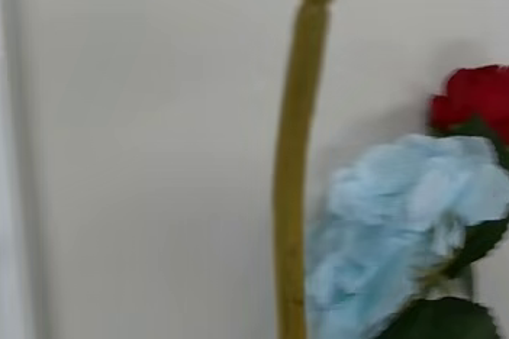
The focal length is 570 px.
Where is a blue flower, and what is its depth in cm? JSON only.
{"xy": [374, 229], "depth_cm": 35.3}
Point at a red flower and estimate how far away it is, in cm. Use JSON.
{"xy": [508, 103], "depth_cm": 39.8}
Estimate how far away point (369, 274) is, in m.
0.341
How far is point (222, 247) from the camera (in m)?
0.362
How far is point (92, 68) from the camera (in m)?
0.350
